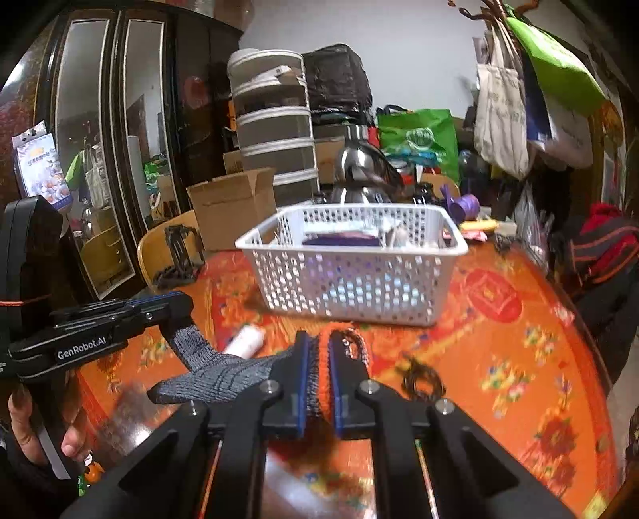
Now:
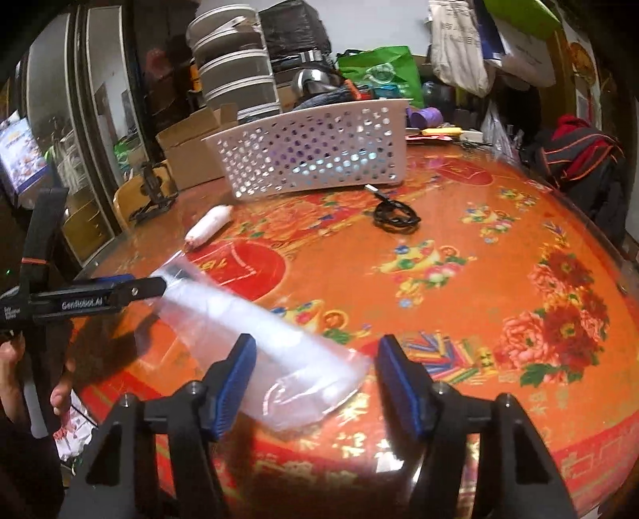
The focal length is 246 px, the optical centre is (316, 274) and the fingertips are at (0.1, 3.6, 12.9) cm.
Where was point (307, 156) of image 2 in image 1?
[346, 282]
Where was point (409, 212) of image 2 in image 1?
[436, 384]
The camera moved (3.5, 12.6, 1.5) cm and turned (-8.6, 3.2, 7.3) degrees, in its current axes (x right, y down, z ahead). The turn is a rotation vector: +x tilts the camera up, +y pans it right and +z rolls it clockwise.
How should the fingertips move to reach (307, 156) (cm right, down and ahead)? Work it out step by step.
Match in image 1: (346, 282)
Lens distortion: too large to triangulate
Depth by eye ≈ 29.6 cm
Right of the camera ≈ -1.1 cm
Down from the camera ≈ -15.4 cm
Offset = (right, down, depth) − fingertips = (-1.1, -15.4, 29.6) − (0.1, 3.6, 12.9) = (-1.2, -19.0, 16.7) cm
Between the fingers? no
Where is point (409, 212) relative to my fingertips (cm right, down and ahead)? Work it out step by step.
Match in image 1: (436, 384)
Lens distortion: too large to triangulate
Depth by eye ≈ 22.9 cm
Right of the camera ≈ 9.4 cm
Down from the camera ≈ -6.2 cm
Offset = (right, down, depth) − fingertips = (9.4, -6.2, 22.9) − (0.1, 3.6, 12.9) = (9.3, -9.8, 10.0) cm
Between the fingers? no
